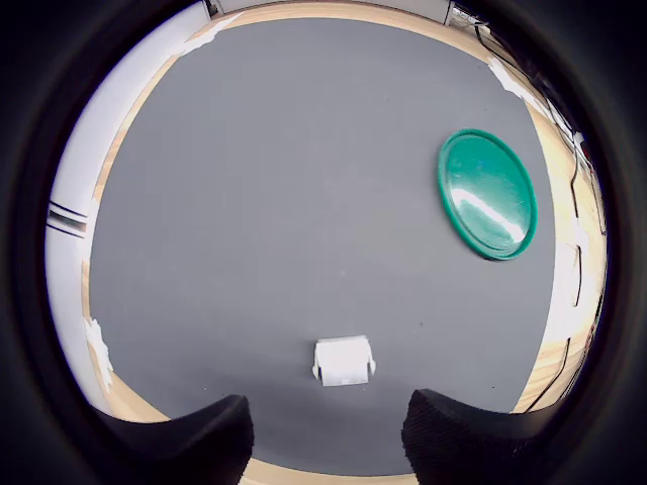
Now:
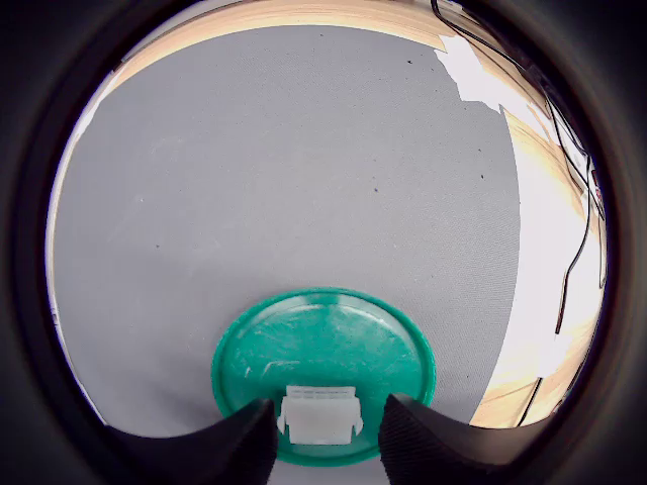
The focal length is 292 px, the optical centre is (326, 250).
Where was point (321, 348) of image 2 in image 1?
[487, 161]
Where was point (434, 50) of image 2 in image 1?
[487, 65]
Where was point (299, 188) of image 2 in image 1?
[459, 100]
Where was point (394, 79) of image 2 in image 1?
[478, 74]
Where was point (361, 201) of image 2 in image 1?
[482, 112]
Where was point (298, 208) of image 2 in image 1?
[461, 107]
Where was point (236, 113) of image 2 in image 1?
[417, 64]
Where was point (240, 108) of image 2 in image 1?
[418, 63]
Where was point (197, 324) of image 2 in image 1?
[420, 143]
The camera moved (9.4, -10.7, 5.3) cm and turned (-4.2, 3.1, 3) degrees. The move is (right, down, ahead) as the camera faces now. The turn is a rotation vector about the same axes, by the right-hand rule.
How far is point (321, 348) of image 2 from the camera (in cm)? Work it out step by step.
In image 1: (487, 161)
Lens distortion: too large to triangulate
Depth ≈ 9.3 cm
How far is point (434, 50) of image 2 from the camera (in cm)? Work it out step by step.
In image 1: (487, 65)
Lens distortion: too large to triangulate
Depth ≈ 10.4 cm
